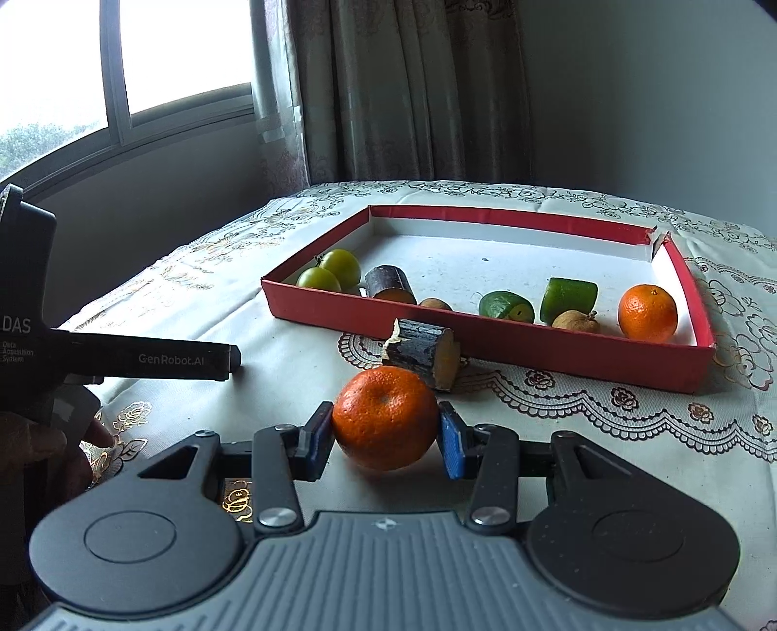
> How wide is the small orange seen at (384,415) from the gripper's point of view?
38 mm
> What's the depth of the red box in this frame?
About 157 mm.
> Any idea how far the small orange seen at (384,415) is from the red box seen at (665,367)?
That's roughly 160 mm.
